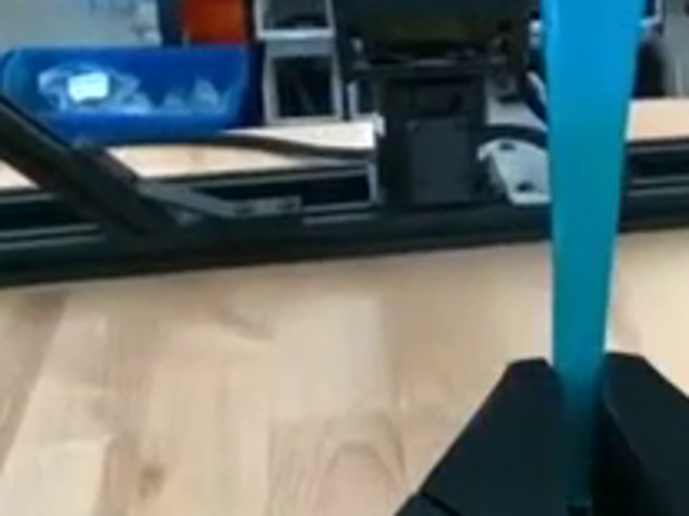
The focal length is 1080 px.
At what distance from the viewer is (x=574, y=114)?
9.3cm

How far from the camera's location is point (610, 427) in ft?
0.283

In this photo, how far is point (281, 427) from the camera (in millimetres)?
401

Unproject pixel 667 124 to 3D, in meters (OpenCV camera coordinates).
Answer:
(0.189, -0.078, 0.611)

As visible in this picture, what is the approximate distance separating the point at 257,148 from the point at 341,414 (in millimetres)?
280

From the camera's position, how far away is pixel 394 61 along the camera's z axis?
0.494m

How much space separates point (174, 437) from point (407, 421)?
85mm

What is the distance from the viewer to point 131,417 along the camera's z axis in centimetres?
41.6

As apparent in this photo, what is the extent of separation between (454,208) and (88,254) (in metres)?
0.173

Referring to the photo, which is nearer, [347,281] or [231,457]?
[231,457]

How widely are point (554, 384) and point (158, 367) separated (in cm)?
36.4

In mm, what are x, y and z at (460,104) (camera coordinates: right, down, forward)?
(56, -72, 503)

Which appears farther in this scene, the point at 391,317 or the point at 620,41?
the point at 391,317

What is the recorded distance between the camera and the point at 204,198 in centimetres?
52.2

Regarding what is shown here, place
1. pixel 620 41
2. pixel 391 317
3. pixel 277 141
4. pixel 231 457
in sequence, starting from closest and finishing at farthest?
pixel 620 41 → pixel 231 457 → pixel 391 317 → pixel 277 141

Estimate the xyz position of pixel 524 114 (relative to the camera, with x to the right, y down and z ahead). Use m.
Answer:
(0.091, -0.072, 0.533)

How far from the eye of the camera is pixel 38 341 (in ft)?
1.552

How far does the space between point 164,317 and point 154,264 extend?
0.043 meters

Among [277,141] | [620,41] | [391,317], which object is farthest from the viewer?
[277,141]

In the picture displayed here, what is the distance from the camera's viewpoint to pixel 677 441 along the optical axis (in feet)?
0.268

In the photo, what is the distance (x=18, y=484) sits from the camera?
0.385m
